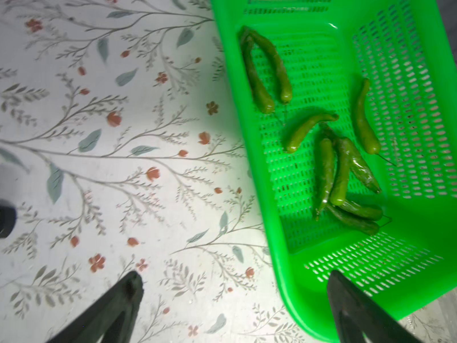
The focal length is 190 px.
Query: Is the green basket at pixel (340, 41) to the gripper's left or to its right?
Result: The green basket at pixel (340, 41)? right.
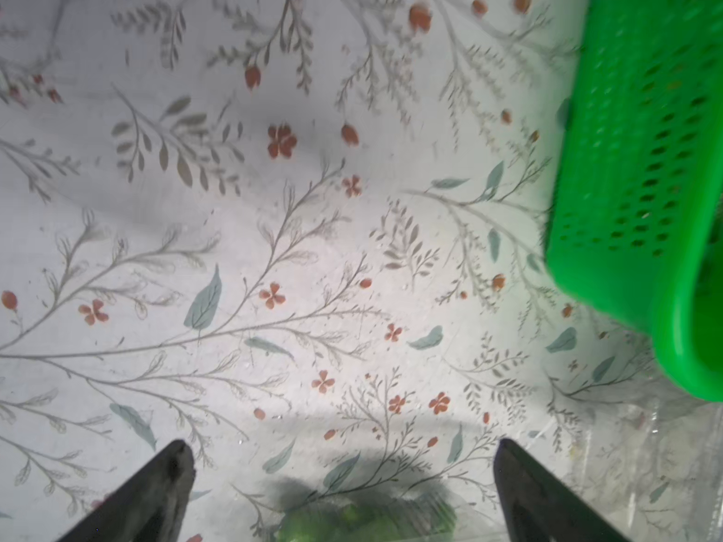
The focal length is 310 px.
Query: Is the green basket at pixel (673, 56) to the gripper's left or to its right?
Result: The green basket at pixel (673, 56)? right.
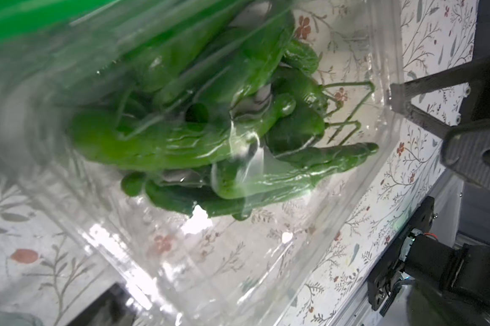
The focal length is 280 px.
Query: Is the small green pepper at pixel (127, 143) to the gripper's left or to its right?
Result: The small green pepper at pixel (127, 143)? left.
